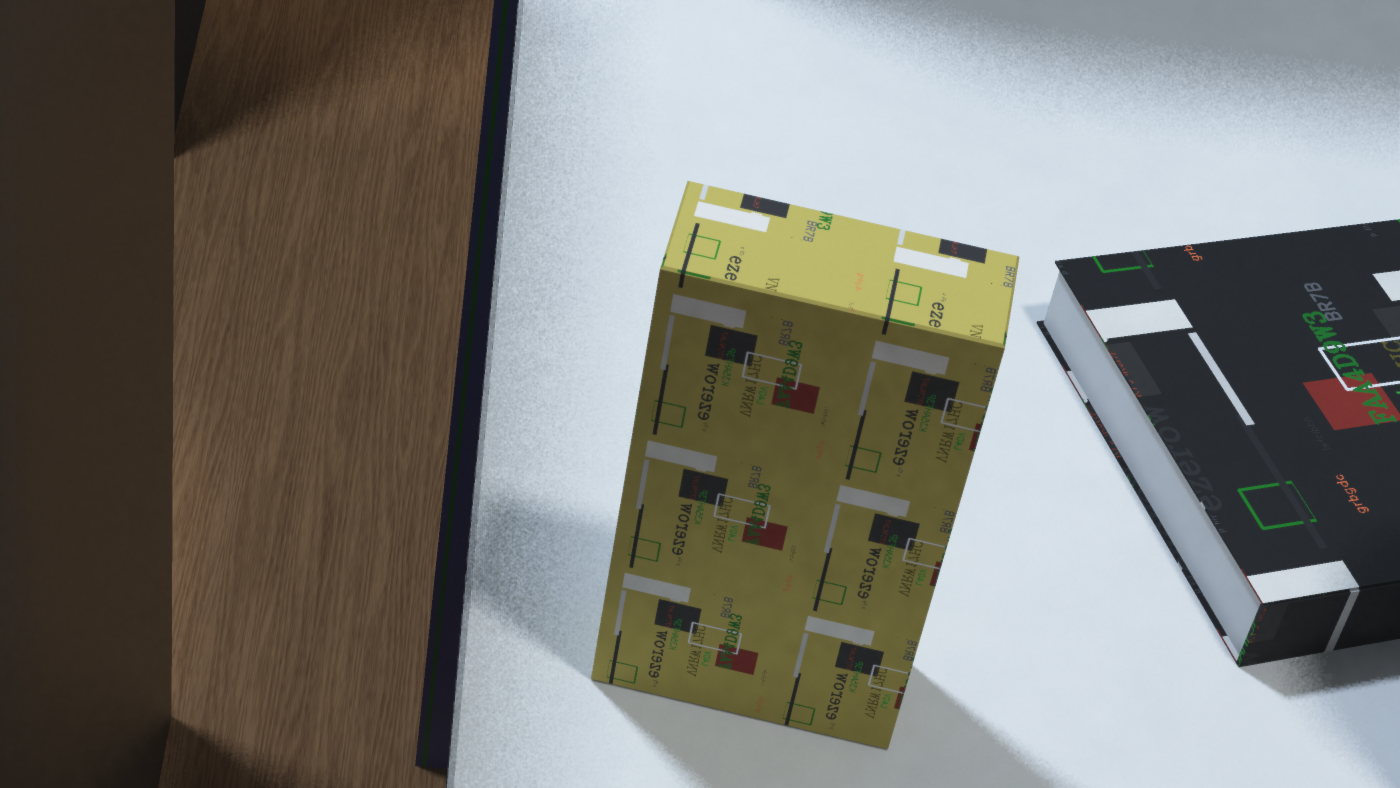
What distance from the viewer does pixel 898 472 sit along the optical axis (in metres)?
0.769

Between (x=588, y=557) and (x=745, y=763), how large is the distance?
9.5cm

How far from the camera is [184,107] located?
197.6 centimetres

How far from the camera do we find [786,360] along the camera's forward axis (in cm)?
74.8

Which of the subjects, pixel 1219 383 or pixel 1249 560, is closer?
pixel 1249 560

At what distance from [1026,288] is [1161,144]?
0.116 metres

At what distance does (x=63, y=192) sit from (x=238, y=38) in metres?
1.113

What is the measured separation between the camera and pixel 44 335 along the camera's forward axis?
0.945m

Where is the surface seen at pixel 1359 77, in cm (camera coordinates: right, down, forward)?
(27.8, -13.3, 114.8)

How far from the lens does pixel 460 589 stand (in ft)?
4.825

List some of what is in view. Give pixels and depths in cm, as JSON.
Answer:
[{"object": "box", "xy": [797, 460], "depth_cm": 77.3}]

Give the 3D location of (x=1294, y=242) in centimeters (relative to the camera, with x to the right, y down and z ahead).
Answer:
(22.1, -5.6, 101.1)

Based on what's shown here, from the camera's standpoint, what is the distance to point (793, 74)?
1095 millimetres

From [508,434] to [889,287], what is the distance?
223 mm

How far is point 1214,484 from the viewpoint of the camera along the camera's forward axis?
911mm

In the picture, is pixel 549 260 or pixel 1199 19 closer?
pixel 549 260

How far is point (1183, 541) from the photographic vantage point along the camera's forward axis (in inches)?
36.37

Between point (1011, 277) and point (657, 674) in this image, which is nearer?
point (1011, 277)
